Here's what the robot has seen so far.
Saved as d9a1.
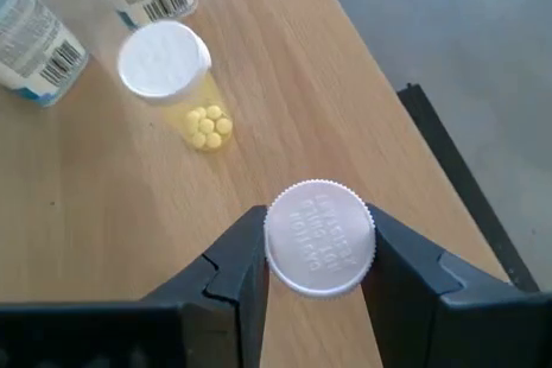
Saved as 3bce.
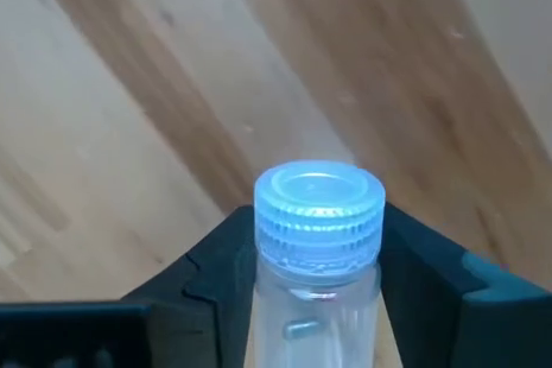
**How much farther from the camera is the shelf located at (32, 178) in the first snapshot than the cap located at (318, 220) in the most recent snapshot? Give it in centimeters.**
9.0 centimetres

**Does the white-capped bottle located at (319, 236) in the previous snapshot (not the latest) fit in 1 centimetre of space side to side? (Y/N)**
N

